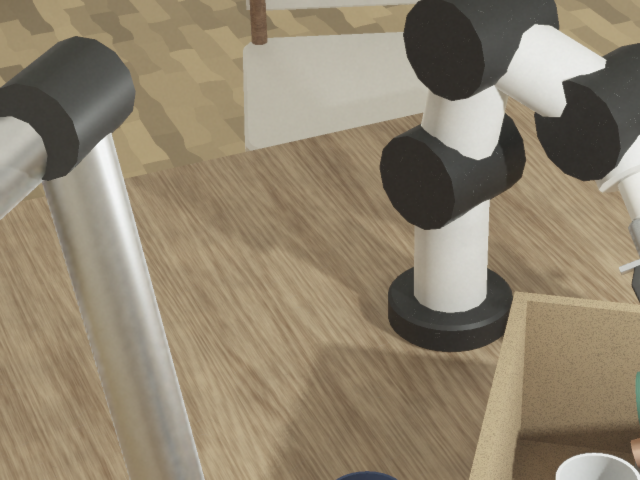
Need the farther of the surface at (x=434, y=309) and the surface at (x=508, y=427) from the camera.
The surface at (x=434, y=309) is farther.
the surface at (x=421, y=235) further from lens than the surface at (x=303, y=104)
no
Please verify whether the lens is less than 3 ft from the surface at (x=461, y=341).
no
